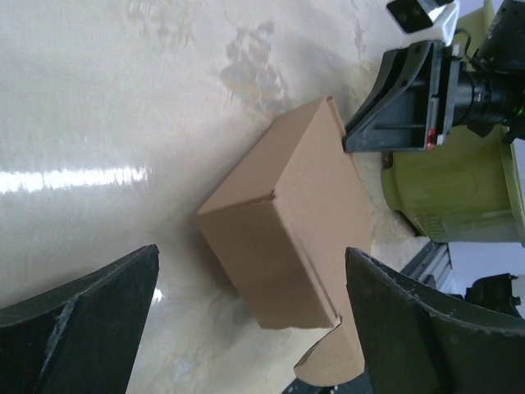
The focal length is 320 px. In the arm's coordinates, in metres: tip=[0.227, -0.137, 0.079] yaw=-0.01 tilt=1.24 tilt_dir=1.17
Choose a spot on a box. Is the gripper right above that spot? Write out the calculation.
Box: at (280, 223)
Spot straight below the gripper: (160, 256)
Offset right in the picture ≈ 0.013 m
Offset up in the picture ≈ 0.014 m
Picture right, in the arm's axes = (cos(yaw), sin(yaw)) = (cos(-0.01), sin(-0.01)) = (1.000, -0.010)
Picture up, in the arm's axes = (-sin(yaw), cos(yaw)) = (0.010, 1.000)
Move = offset right × picture right + offset up × picture up = 0.013 × (1.000, -0.010) + 0.014 × (0.010, 1.000) = (0.013, 0.014) m
New position = tip + move = (0.227, -0.137) + (0.013, 0.014) = (0.240, -0.123) m
Distance to move = √(0.013² + 0.014²) = 0.019 m
Lined up (within 0.02 m)? 0.019 < 0.02, so yes
